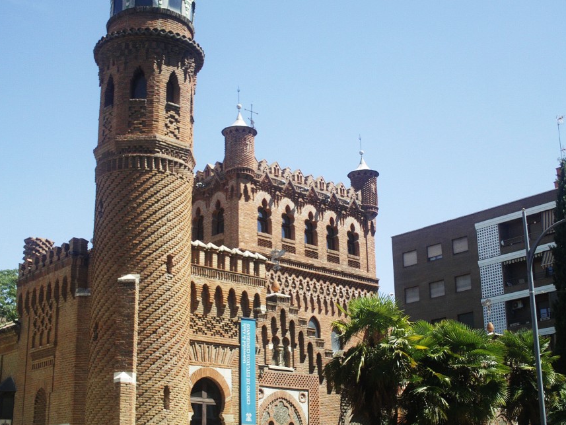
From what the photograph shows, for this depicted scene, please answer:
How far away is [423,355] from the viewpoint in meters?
26.7

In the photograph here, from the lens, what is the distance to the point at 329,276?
132ft

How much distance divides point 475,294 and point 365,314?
31072 mm

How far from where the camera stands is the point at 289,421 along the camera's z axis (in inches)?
1197

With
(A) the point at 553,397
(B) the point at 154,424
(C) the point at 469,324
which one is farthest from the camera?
(C) the point at 469,324

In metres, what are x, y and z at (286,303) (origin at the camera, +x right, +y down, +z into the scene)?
(0.16, 3.57, 31.73)

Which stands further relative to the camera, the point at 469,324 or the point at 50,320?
the point at 469,324

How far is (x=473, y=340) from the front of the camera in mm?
27142

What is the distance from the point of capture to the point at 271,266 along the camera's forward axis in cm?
3781

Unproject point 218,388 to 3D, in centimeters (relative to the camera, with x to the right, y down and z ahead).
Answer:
(-223, 606, 2769)

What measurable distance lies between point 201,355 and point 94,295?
421cm

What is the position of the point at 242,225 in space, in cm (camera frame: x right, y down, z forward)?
(-188, 62, 3758)

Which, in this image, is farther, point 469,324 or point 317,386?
point 469,324

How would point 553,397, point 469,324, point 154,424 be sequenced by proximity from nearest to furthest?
point 154,424
point 553,397
point 469,324

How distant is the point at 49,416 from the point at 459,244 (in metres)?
38.2

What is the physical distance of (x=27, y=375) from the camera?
94.7ft

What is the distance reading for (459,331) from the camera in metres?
27.4

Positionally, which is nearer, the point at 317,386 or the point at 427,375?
the point at 427,375

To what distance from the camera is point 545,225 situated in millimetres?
53474

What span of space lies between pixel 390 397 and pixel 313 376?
21.6ft

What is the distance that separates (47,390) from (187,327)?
5.27m

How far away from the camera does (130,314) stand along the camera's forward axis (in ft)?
81.1

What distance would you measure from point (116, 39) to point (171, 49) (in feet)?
6.23
